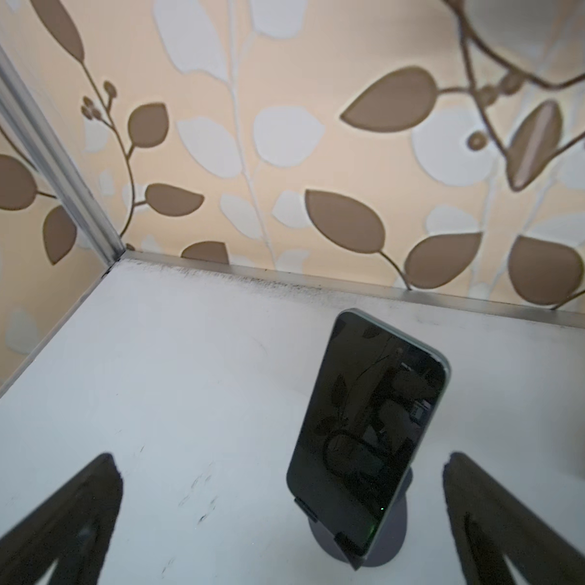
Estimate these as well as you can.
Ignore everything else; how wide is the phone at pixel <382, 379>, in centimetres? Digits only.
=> 7.1
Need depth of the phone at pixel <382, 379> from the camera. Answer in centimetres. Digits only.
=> 19.5
